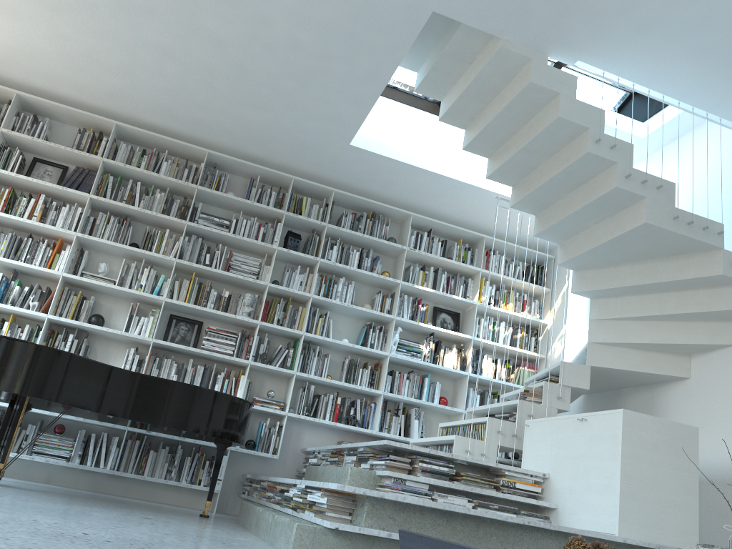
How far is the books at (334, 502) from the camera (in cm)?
315.5
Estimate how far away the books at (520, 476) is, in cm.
403.1
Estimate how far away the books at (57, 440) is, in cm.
511.9
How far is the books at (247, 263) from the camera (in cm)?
598.9
